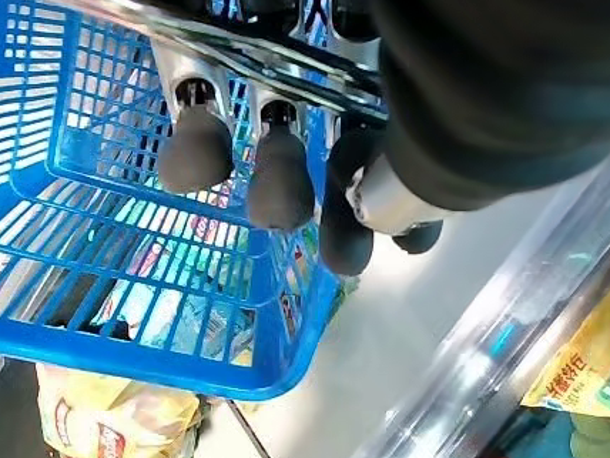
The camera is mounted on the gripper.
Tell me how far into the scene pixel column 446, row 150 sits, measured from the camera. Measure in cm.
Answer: I'd say 7.2 cm.
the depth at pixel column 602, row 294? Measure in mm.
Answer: Pixel column 602, row 294 sits about 264 mm away.
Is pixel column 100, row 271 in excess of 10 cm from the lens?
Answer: Yes
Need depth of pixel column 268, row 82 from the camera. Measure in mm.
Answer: Estimated at 116 mm.
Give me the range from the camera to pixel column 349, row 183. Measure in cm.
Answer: Approximately 11.1 cm.
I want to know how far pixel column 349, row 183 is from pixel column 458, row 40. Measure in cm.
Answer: Somewhere around 5.5 cm.
